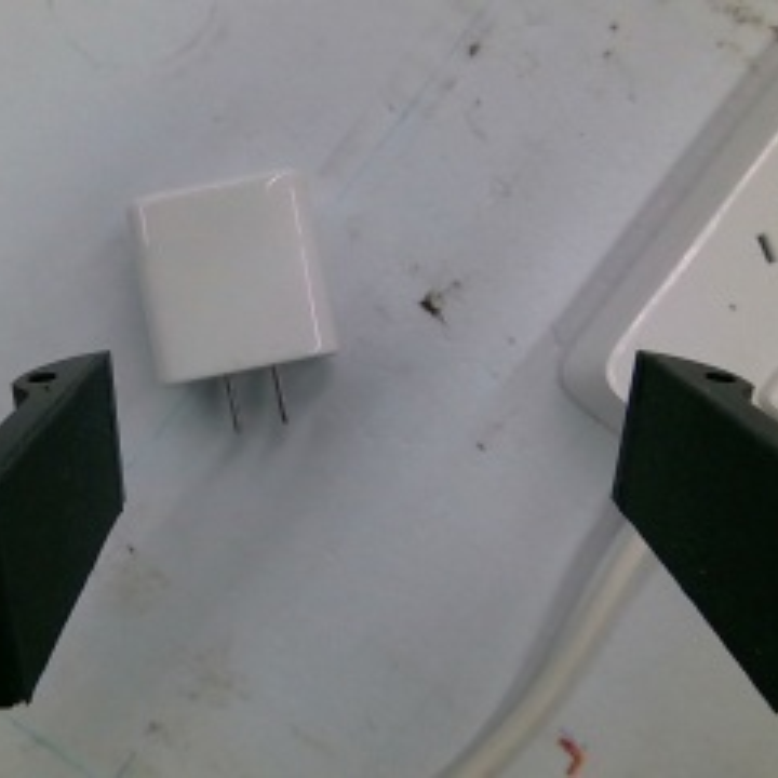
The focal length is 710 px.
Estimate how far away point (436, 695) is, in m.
0.201
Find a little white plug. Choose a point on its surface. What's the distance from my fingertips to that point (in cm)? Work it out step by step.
Where the fingertips would meet: at (368, 435), depth: about 11.4 cm
Little white plug: at (238, 312), depth: about 17.6 cm
Forward = object depth - fingertip depth = 17.6 - 11.4 = 6.2 cm
Right of the fingertips: about -2.7 cm
Down from the fingertips: about -2.7 cm
Total distance = sqrt(forward^2 + right^2 + down^2) = sqrt(6.2^2 + (-2.7)^2 + (-2.7)^2) = 7.3 cm
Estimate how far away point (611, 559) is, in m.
0.200
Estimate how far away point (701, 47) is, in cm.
20.6
